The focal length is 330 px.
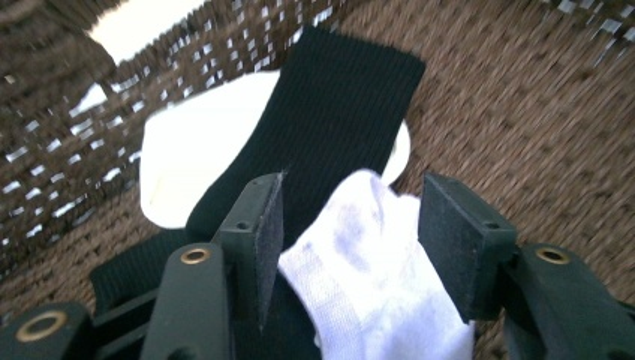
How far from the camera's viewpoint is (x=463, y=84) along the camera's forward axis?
195mm

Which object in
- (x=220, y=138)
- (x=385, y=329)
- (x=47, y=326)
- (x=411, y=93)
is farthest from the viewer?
(x=220, y=138)

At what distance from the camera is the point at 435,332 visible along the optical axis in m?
0.118

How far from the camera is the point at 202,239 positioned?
0.505 ft

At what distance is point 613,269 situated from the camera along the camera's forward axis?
149mm

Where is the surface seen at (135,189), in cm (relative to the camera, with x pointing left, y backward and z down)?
(11.0, -19.5, 0.6)

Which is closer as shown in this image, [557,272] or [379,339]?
[557,272]

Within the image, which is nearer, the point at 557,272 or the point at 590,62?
the point at 557,272

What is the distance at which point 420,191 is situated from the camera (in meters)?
0.175

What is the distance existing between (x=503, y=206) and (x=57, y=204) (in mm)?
243

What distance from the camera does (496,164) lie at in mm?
174

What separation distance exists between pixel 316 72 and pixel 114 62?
97 millimetres

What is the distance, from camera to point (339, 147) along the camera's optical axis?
160 millimetres

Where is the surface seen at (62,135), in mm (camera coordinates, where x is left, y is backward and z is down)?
(123, -155, -21)

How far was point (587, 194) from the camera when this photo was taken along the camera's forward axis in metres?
0.162

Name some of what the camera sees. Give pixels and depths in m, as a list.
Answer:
- ribbed black sock [337,128]: 0.162 m
- basket floor [539,113]: 0.182 m
- white sock [367,263]: 0.127 m

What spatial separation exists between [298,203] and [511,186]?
0.111 metres

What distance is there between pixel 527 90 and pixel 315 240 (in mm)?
156
